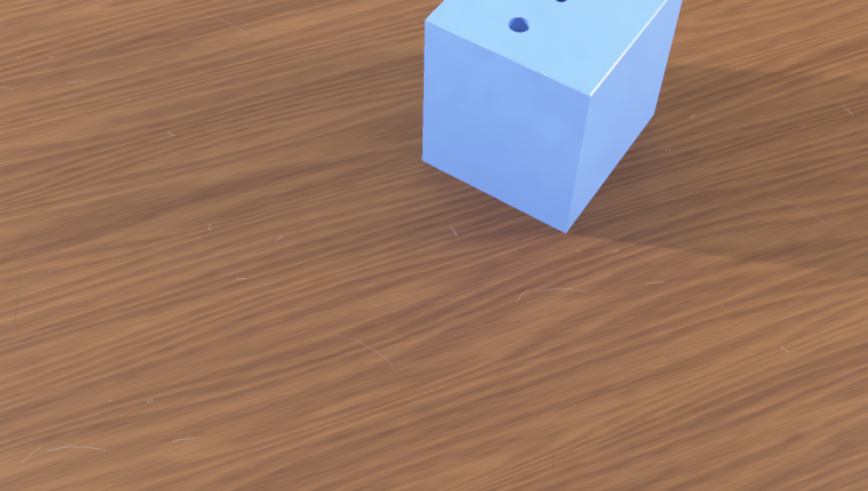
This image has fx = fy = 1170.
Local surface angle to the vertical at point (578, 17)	90°
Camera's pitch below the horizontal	53°
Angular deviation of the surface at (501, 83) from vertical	0°
